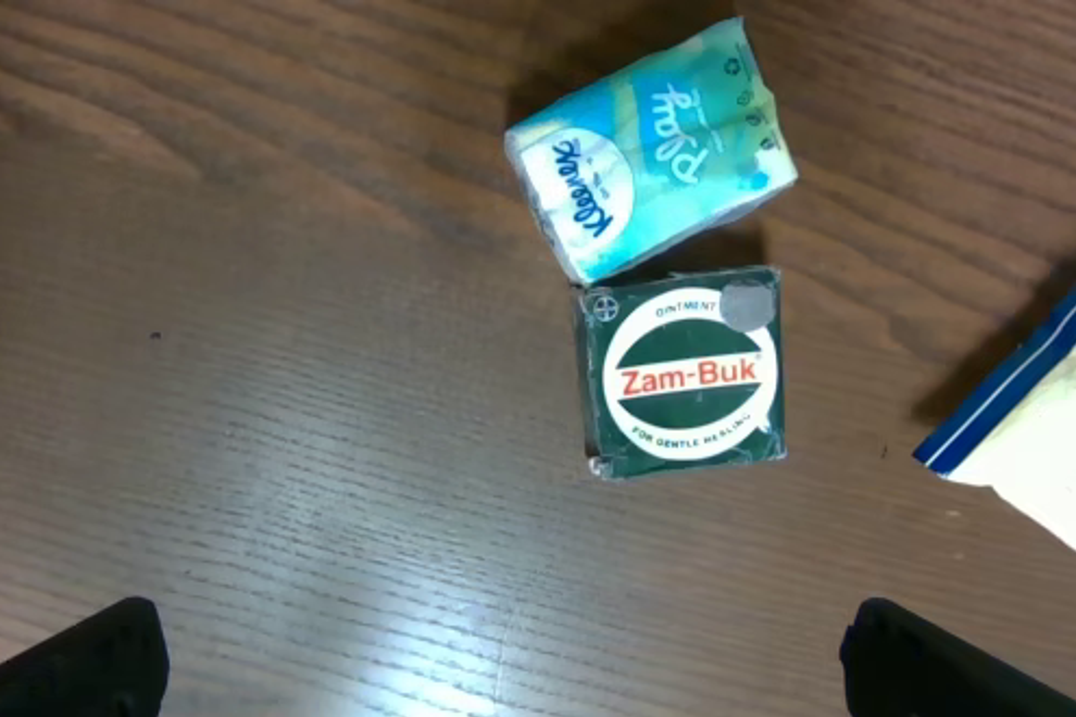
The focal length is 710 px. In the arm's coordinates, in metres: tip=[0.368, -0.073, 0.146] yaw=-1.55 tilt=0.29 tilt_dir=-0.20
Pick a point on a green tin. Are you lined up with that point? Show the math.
Green tin: pixel (687, 374)
Spot straight below the gripper: (468, 412)
Offset right in the image ~ 0.069 m
Offset up in the image ~ 0.017 m
Image right, in the arm's axes = (cos(yaw), sin(yaw)) = (cos(-1.55), sin(-1.55)) = (0.021, -1.000)
Image up, in the arm's axes = (-sin(yaw), cos(yaw)) = (1.000, 0.021)
Move = offset right * image right + offset up * image up = 0.069 * (0.021, -1.000) + 0.017 * (1.000, 0.021) = (0.018, -0.069) m
New position = tip + move = (0.368, -0.073) + (0.018, -0.069) = (0.386, -0.142) m
Distance to move = sqrt(0.018**2 + (-0.069)**2) = 0.071 m
Lined up (within 0.02 m)? 0.071 >= 0.02, so no
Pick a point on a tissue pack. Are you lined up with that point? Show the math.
Tissue pack: pixel (655, 148)
Spot straight below the gripper: (468, 412)
Offset right in the image ~ 0.053 m
Offset up in the image ~ 0.084 m
Image right, in the arm's axes = (cos(yaw), sin(yaw)) = (cos(-1.55), sin(-1.55)) = (0.021, -1.000)
Image up, in the arm's axes = (-sin(yaw), cos(yaw)) = (1.000, 0.021)
Move = offset right * image right + offset up * image up = 0.053 * (0.021, -1.000) + 0.084 * (1.000, 0.021) = (0.085, -0.051) m
New position = tip + move = (0.368, -0.073) + (0.085, -0.051) = (0.453, -0.124) m
Distance to move = sqrt(0.085**2 + (-0.051)**2) = 0.099 m
Lined up (within 0.02 m)? 0.099 >= 0.02, so no
